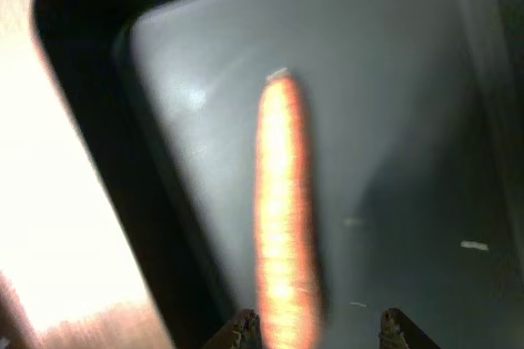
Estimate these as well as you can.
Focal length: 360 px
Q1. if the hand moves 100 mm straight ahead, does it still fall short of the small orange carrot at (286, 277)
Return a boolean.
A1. False

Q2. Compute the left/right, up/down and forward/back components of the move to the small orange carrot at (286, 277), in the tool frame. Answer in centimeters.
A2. Left 1.2 cm, down 3.1 cm, forward 6.1 cm.

